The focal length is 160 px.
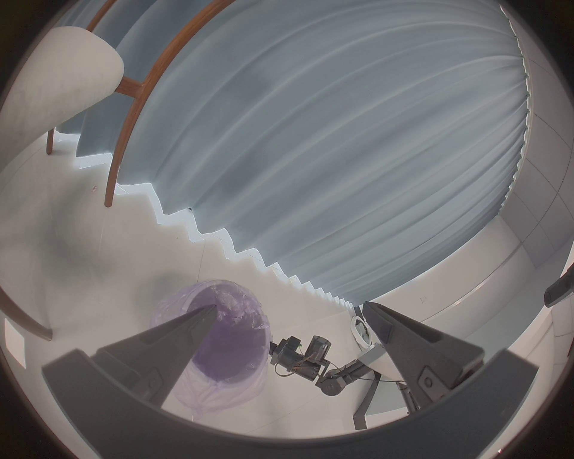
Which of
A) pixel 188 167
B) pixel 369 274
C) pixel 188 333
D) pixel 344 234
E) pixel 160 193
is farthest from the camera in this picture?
pixel 369 274

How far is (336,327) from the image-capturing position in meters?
1.259

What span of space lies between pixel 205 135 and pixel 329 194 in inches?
17.86

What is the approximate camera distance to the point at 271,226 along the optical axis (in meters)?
0.642

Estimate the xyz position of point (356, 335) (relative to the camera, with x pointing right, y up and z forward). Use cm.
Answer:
(78.4, -119.5, 144.9)

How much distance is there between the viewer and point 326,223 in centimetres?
72.7

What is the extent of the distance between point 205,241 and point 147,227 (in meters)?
0.251

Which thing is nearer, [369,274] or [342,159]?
[342,159]

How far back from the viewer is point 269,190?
602 mm

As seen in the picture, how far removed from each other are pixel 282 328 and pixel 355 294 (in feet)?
3.931

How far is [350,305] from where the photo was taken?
1939 millimetres

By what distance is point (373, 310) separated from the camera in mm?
76

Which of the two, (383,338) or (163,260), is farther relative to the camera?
(163,260)

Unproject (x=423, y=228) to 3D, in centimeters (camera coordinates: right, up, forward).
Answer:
(95.5, 0.8, 86.6)

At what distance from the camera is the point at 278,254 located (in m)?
0.835

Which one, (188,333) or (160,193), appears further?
(160,193)

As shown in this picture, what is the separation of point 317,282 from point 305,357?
0.873 meters

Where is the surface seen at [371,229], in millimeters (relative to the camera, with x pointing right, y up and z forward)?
(460, 5, 777)

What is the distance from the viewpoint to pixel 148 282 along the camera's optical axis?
0.353 metres

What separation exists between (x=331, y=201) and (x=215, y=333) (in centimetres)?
65.3

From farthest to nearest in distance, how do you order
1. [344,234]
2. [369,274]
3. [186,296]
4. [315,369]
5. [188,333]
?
[369,274], [344,234], [315,369], [186,296], [188,333]

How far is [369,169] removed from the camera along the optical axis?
1.609 ft

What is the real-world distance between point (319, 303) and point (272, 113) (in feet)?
4.323
